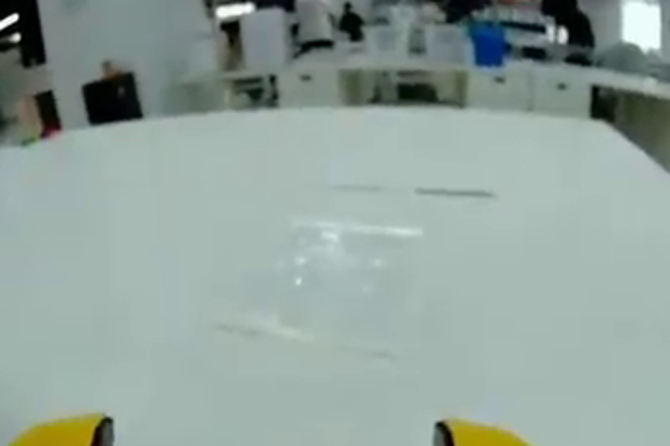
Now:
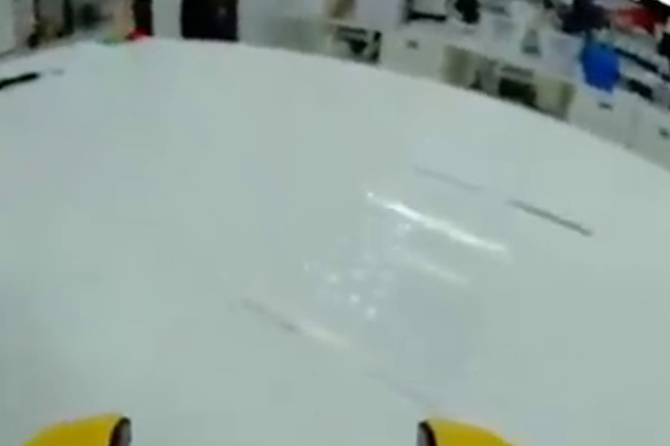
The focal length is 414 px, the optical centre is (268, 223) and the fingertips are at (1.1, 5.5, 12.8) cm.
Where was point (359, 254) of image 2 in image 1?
[303, 267]
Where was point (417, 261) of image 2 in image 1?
[358, 260]
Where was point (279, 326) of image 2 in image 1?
[253, 339]
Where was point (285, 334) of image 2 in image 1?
[259, 343]
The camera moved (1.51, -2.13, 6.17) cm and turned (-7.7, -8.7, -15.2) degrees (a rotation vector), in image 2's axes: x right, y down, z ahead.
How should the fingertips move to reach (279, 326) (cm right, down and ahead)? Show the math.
In image 1: (253, 339)
Lens distortion: small
With the camera's turn undone = (253, 339) rotated by (7.7, 8.7, 15.2) degrees = (293, 282)
Shift in y = 282 - 326 = -44 px
Pixels from centre = 282 - 223 = 59 px
Depth = (focal length * move down - pixels from centre * move ahead) / shift = (414 * (-2.13) - 59 * 6.17) / (-44) = (-881.82 - 364.03) / (-44) = -1245.85 / (-44) = 28.3 cm
Right of the camera = (x - centre x) * depth / focal length = (279 - 268) * 28.3 / 414 = 0.8 cm
Down from the camera = (y - centre y) * depth / focal length = (326 - 223) * 28.3 / 414 = 7.0 cm
Offset = (right, down, depth) - fingertips = (0.8, 7.0, 28.3) - (1.1, 5.5, 12.8) = (-0.3, 1.5, 15.5) cm
Would the fingertips close on that exact spot? no
